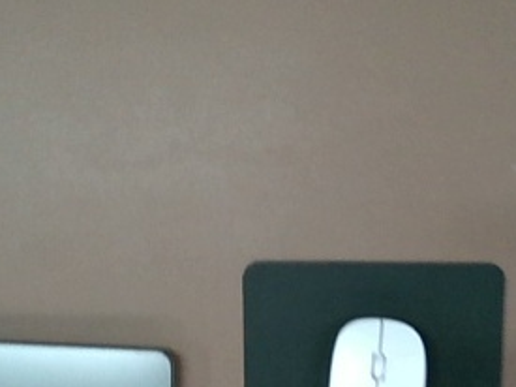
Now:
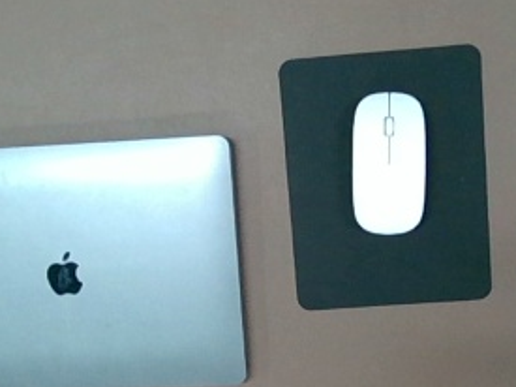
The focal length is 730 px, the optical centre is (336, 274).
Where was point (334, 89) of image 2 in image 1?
[312, 305]
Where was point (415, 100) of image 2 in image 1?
[415, 333]
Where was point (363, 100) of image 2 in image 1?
[347, 325]
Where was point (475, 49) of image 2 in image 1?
[498, 270]
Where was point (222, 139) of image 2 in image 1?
[163, 357]
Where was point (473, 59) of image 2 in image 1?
[495, 282]
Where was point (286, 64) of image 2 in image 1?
[253, 267]
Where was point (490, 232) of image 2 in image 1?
out of view
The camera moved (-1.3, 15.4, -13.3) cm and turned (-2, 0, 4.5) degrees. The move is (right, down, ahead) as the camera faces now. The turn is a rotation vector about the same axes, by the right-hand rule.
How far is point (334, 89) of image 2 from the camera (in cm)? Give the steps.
Same point in image 1: (312, 305)
Lens distortion: small
Corrected for the turn = (312, 305) rotated by (2, 0, -4.5) degrees = (314, 281)
Parallax in y = 281 − 89 = 192 px
Pixels from centre = 281 − 274 = 7 px
Depth = (focal length × move down − pixels from centre × move ahead) / parallax = (730 × 15.4 − 7 × (-13.3)) / 192 = (11242 − (-93.1)) / 192 = 11335.1 / 192 = 59.0 cm
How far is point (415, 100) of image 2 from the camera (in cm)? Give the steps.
Same point in image 1: (415, 333)
Lens distortion: small
Corrected for the turn = (415, 333) rotated by (2, 0, -4.5) degrees = (418, 301)
Parallax in y = 301 − 100 = 201 px
Pixels from centre = 301 − 274 = 27 px
Depth = (focal length × move down − pixels from centre × move ahead) / parallax = (730 × 15.4 − 27 × (-13.3)) / 201 = (11242 − (-359.1)) / 201 = 11601.1 / 201 = 57.7 cm
